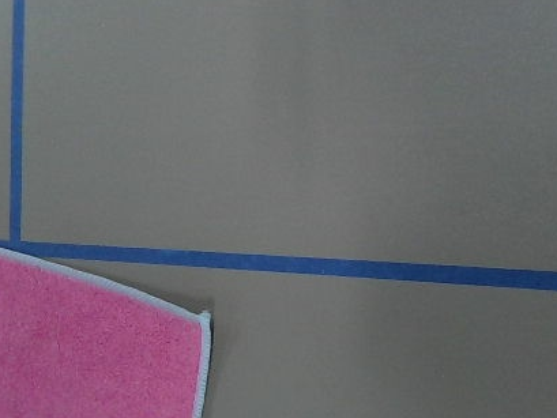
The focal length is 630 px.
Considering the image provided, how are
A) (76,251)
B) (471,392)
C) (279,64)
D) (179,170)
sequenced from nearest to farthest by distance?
(471,392), (279,64), (179,170), (76,251)

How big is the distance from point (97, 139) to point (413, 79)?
0.215 meters

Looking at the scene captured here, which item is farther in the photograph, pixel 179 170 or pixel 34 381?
pixel 34 381

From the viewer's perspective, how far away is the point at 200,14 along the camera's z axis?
1.332 feet

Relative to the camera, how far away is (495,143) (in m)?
0.332

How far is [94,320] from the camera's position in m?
0.430

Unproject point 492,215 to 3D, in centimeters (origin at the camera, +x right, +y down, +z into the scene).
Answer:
(11.6, 0.4, 33.2)

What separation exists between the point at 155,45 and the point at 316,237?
6.53 inches

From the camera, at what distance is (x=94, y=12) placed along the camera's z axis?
438mm

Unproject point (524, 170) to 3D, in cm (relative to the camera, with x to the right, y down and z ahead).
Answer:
(13.1, -2.0, 32.6)

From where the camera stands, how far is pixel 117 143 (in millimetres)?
428

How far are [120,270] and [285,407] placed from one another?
0.142 meters

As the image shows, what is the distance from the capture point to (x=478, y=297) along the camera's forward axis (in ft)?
1.096

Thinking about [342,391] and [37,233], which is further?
[37,233]

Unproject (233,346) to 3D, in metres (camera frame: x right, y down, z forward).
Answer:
(-0.028, 0.085, 0.392)

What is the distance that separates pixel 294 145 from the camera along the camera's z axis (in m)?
0.378

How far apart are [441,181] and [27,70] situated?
301 mm

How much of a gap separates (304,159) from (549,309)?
16.2 cm

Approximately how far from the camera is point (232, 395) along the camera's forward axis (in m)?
0.392

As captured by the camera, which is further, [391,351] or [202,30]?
[202,30]

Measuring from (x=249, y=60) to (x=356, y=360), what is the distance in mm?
192

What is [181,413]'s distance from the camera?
40.3 centimetres

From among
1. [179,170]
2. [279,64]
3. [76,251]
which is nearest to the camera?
[279,64]
